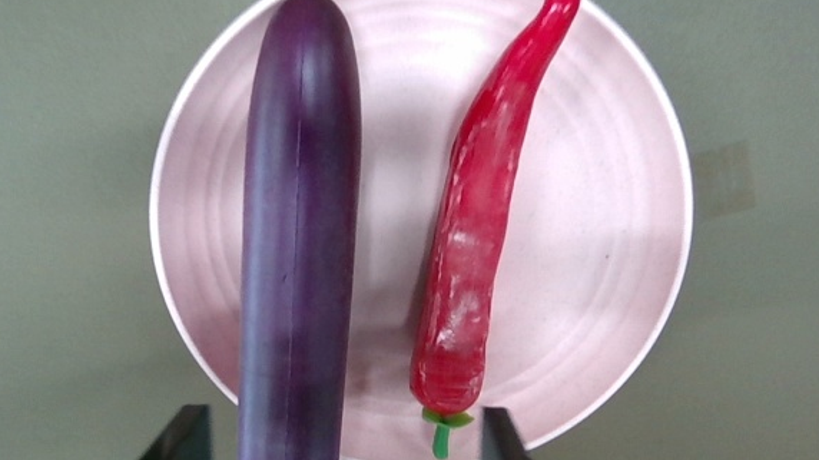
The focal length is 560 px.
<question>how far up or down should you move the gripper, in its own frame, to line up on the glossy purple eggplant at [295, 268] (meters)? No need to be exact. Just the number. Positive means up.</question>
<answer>0.05</answer>
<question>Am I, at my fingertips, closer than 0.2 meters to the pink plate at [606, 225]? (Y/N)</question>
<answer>Y</answer>
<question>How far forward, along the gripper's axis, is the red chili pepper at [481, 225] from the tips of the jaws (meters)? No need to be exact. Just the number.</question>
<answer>0.05</answer>
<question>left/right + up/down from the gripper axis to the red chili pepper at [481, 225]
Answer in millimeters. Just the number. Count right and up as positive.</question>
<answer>[48, 55]</answer>
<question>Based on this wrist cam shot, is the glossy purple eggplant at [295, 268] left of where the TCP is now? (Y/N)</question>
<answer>Y</answer>
